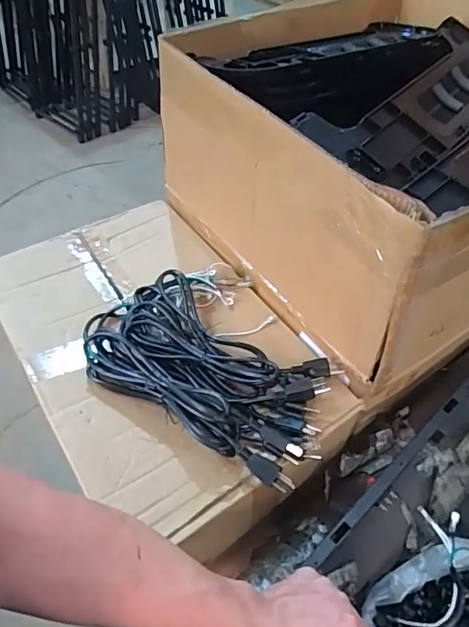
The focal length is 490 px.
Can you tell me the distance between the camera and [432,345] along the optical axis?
25.15 inches

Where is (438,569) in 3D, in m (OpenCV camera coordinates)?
(0.244, 0.304, 0.595)

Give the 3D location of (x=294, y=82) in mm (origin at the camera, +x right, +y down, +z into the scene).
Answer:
(88, -340, 696)

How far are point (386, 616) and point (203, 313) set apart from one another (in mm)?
457

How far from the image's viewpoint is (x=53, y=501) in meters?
0.40

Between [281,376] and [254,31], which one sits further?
[254,31]

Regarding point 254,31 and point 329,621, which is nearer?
point 329,621

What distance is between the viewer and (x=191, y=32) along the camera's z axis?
756mm

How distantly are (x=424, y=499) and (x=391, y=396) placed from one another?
0.443 feet

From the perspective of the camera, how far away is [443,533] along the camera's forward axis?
608 mm

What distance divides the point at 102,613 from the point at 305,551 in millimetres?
255

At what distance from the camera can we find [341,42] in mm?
806

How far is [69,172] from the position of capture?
2.61 m

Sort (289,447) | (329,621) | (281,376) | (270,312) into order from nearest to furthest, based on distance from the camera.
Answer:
(329,621), (289,447), (281,376), (270,312)

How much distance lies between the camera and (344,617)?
46.0 cm

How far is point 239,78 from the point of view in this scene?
664mm

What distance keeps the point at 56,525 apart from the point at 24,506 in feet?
0.10

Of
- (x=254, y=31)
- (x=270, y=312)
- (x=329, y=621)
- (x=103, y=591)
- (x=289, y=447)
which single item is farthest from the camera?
(x=254, y=31)

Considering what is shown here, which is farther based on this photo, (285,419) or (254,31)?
(254,31)

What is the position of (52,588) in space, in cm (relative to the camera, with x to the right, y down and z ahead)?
(-13.9, 20.9, 38.5)

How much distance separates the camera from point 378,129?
0.67 meters

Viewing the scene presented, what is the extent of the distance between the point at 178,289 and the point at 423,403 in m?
0.40

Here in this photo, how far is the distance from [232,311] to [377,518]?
1.129ft
